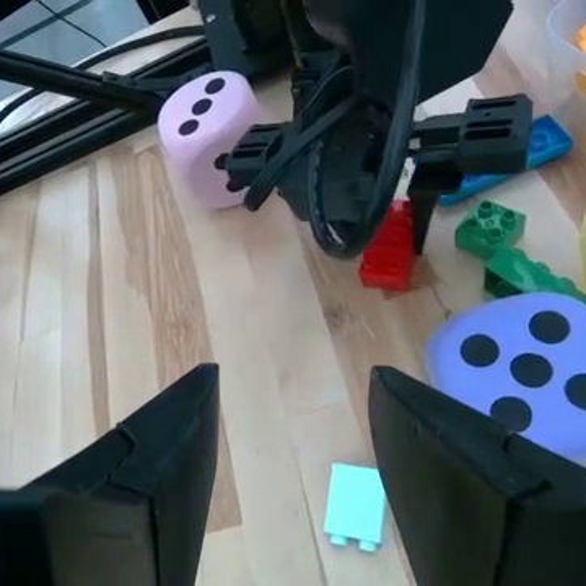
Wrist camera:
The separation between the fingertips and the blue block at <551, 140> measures 35 cm.
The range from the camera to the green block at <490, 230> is 34 cm.
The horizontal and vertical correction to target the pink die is 4 cm left and 5 cm up.
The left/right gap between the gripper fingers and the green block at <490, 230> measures 15 cm right.
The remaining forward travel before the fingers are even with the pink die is 33 cm.
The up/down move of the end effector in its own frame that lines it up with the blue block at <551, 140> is 3 cm up.
